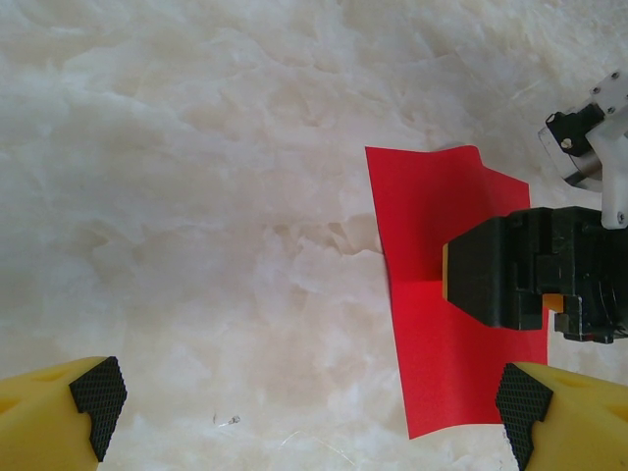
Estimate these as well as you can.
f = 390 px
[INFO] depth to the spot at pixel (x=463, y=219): 0.294 m
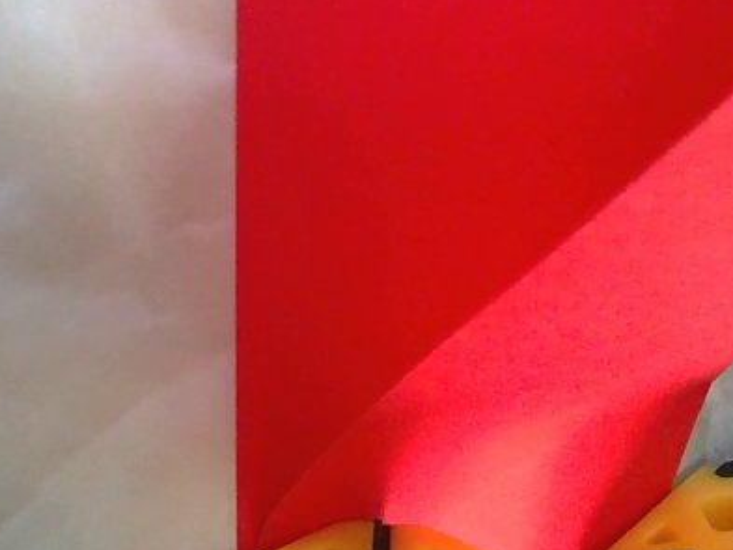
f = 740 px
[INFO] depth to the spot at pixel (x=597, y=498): 0.124 m
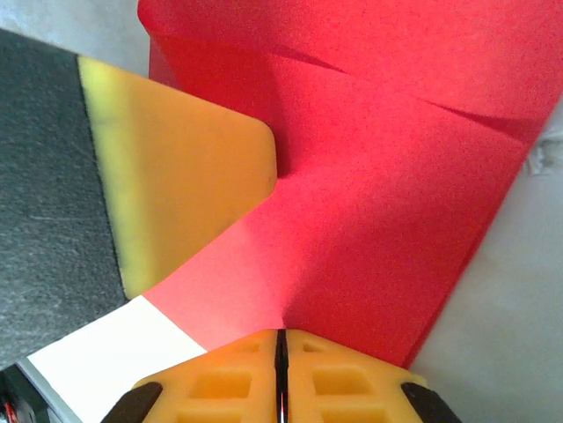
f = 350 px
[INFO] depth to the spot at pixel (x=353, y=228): 0.073 m
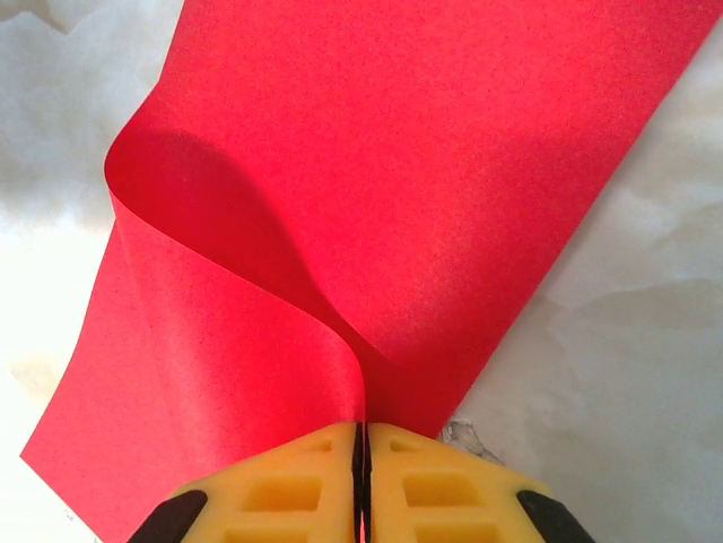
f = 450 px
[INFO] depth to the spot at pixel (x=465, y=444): 0.086 m
